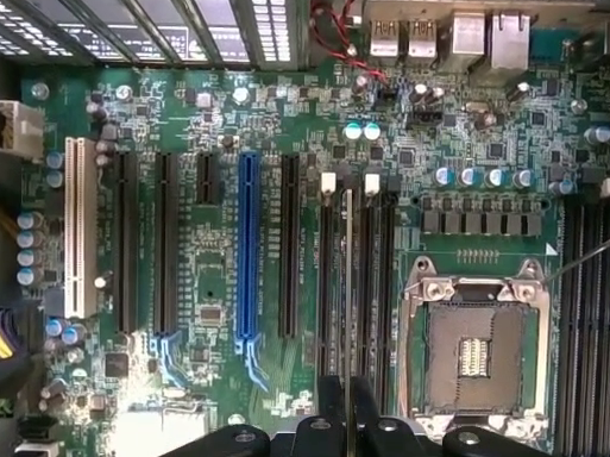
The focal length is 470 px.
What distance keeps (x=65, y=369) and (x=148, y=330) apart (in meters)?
0.047

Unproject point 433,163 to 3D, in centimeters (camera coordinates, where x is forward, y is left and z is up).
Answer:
(23.7, -6.5, 3.3)

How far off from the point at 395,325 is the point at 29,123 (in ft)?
0.656

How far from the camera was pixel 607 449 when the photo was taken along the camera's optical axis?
0.768 feet

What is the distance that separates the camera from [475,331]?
235 millimetres

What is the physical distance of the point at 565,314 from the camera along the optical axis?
9.26 inches

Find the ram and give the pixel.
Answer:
[347,301]

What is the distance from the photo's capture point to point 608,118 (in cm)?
23.8

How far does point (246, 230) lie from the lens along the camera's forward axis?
0.754 feet

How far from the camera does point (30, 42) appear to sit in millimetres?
207

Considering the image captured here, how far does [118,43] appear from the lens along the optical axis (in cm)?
20.9

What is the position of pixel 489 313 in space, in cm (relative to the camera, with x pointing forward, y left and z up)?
(23.5, -9.4, -4.3)

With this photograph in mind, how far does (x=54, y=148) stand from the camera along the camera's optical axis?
9.28 inches

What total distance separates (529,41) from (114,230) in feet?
0.731

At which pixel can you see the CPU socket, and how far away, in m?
[476, 355], 0.235 m

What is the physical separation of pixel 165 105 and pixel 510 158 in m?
0.176
